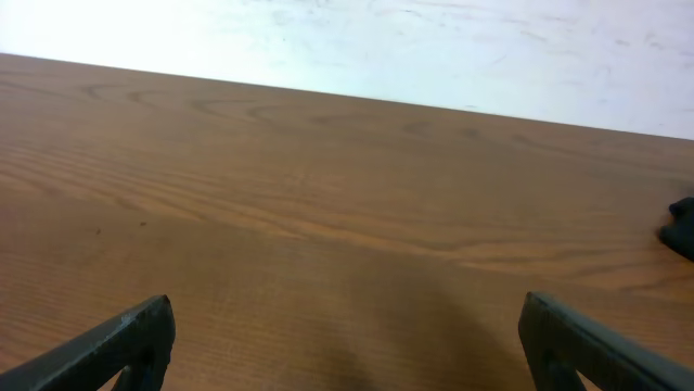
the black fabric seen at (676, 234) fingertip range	0.429 metres
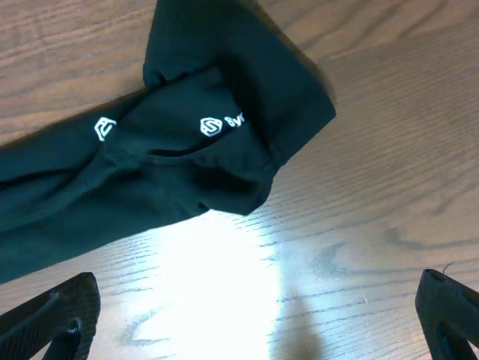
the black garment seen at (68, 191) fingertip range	0.259 metres
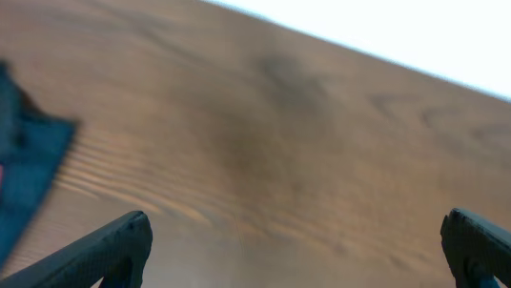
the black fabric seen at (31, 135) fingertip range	0.392 metres
